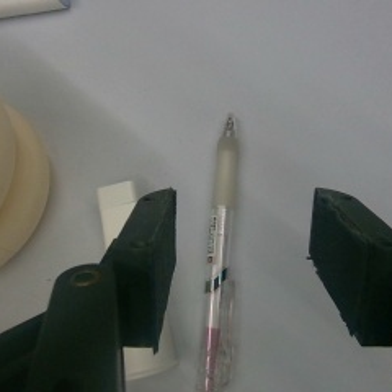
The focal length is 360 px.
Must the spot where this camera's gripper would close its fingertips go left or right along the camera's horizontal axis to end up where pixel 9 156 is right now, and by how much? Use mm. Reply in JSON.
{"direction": "left", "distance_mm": 93}

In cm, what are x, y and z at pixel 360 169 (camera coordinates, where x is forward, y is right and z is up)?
(18.2, 8.6, 1.4)

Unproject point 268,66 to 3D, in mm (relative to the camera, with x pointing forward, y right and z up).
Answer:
(205, 43, 76)

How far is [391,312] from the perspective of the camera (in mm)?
72

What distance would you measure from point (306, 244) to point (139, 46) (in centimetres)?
15.2

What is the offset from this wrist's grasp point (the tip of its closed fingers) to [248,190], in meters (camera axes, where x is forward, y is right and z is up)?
(0.074, 0.014, 0.009)

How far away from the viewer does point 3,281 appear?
18.7 cm

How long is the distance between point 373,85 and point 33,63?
0.203 meters

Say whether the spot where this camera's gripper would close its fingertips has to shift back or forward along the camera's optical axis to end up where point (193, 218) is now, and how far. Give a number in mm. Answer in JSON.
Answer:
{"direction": "forward", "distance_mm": 73}

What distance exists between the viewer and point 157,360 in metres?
0.148

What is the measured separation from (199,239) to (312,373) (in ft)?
0.266

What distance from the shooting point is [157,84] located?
20.9 centimetres

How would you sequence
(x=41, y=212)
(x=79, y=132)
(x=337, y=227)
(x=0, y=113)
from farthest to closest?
1. (x=79, y=132)
2. (x=41, y=212)
3. (x=0, y=113)
4. (x=337, y=227)

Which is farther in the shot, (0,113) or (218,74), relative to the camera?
(218,74)

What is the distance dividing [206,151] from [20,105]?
116 mm

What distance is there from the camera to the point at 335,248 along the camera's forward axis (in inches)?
3.25

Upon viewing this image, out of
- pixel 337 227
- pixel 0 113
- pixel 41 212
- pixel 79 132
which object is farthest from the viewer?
pixel 79 132

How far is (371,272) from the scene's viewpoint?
0.072 m

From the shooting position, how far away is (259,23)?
213 mm

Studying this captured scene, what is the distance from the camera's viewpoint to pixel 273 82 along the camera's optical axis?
20.1 centimetres

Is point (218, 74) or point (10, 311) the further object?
point (218, 74)

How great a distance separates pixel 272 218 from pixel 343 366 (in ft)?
0.248

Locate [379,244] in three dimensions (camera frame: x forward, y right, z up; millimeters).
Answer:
(71, 38, -10)

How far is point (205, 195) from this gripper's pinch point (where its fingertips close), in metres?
0.077

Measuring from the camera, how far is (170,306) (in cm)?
17.4

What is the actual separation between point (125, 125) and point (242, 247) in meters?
0.096

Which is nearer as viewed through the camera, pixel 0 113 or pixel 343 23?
pixel 0 113
